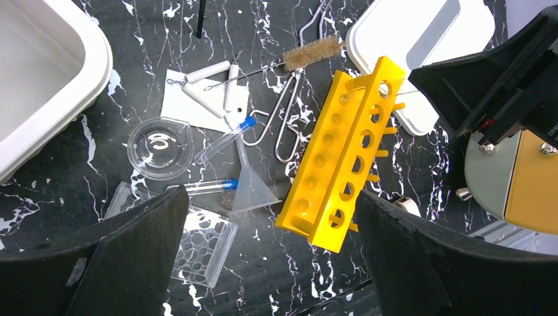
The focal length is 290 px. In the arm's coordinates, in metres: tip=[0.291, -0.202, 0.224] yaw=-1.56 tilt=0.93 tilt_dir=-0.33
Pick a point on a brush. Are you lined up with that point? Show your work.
Brush: at (324, 47)
Where the gripper would land if it went straight down: (199, 172)
Error right in the picture ≈ 0.157 m
Error up in the picture ≈ 0.161 m
Picture right, in the arm's axes = (cos(yaw), sin(yaw)) = (cos(-1.56), sin(-1.56)) = (0.011, -1.000)
Picture up, in the arm's axes = (-sin(yaw), cos(yaw)) = (1.000, 0.011)
Move = error right × picture right + error up × picture up = 0.157 × (0.011, -1.000) + 0.161 × (1.000, 0.011) = (0.163, -0.155) m
Goal = tip + move = (0.291, -0.202) + (0.163, -0.155) = (0.454, -0.357) m
Length of the move = √(0.163² + (-0.155)²) = 0.225 m
Lined up (within 0.02 m)? 0.225 ≥ 0.02, so no
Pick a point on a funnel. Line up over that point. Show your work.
Funnel: at (254, 197)
Where the gripper would land if it went straight down: (199, 172)
Error right in the picture ≈ 0.061 m
Error up in the picture ≈ -0.030 m
Picture right, in the arm's axes = (cos(yaw), sin(yaw)) = (cos(-1.56), sin(-1.56)) = (0.011, -1.000)
Picture up, in the arm's axes = (-sin(yaw), cos(yaw)) = (1.000, 0.011)
Move = error right × picture right + error up × picture up = 0.061 × (0.011, -1.000) + (-0.030) × (1.000, 0.011) = (-0.029, -0.061) m
Goal = tip + move = (0.291, -0.202) + (-0.029, -0.061) = (0.262, -0.263) m
Length of the move = √((-0.029)² + (-0.061)²) = 0.068 m
Already lined up (within 0.02 m)? 0.068 ≥ 0.02, so no
